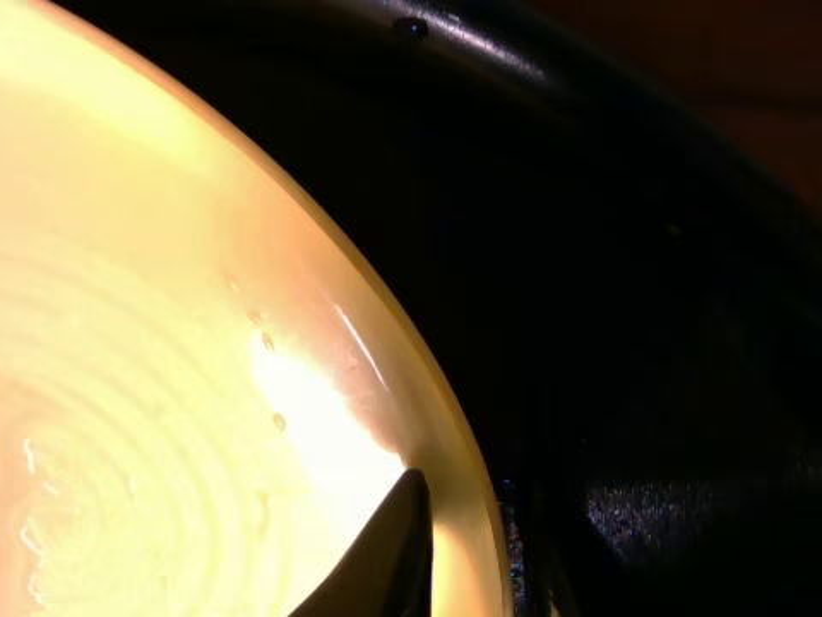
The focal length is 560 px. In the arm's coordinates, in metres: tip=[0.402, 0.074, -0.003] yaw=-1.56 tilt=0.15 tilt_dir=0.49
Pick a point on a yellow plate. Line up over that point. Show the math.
Yellow plate: at (141, 343)
Where the gripper would land: (459, 510)
Error right in the picture ≈ -0.058 m
Error up in the picture ≈ 0.026 m
Picture right, in the arm's axes = (cos(yaw), sin(yaw)) = (cos(-1.56), sin(-1.56)) = (0.011, -1.000)
Picture up, in the arm's axes = (-sin(yaw), cos(yaw)) = (1.000, 0.011)
Move = error right * picture right + error up * picture up = -0.058 * (0.011, -1.000) + 0.026 * (1.000, 0.011) = (0.025, 0.058) m
Target = tip + move = (0.402, 0.074) + (0.025, 0.058) = (0.427, 0.132) m
Distance to move = sqrt(0.025^2 + 0.058^2) = 0.063 m
Lined up before moving (within 0.02 m)? 0.063 >= 0.02, so no
